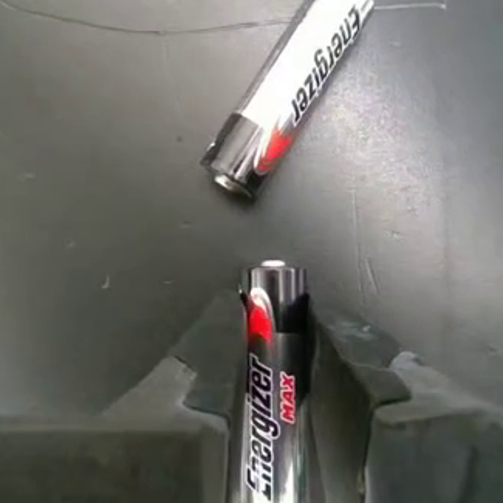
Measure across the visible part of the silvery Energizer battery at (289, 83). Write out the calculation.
Real size ≈ 1.2 cm
Endpoints: (263, 66), (314, 99)
Size in the image = sqrt((314 - 263)^2 + (99 - 66)^2) = 61 px
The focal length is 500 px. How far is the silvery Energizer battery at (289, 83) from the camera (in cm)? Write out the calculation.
Depth = focal length * real size / size in the image = 500 * 1.2 / 61 = 9.8 cm
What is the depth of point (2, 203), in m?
0.12
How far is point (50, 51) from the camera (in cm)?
11.4
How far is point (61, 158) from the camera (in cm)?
11.3
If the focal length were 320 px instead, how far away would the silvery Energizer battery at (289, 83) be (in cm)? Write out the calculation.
Depth = focal length * real size / size in the image = 320 * 1.2 / 61 = 6.3 cm
